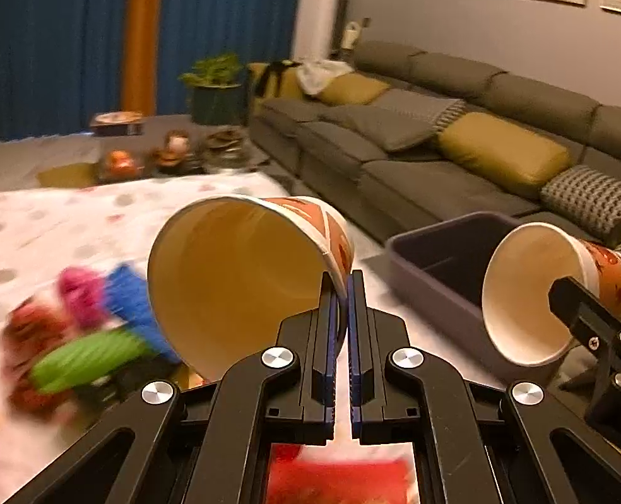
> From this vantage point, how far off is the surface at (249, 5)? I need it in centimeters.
About 277.1 centimeters.
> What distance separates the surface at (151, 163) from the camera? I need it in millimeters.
About 1238 millimeters.
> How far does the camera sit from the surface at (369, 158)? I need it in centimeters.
About 172.4 centimeters.
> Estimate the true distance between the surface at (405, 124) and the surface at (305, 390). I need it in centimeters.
About 198.9 centimeters.
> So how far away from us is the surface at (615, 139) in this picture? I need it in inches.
About 50.0 inches.
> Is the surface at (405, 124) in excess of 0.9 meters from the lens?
Yes.
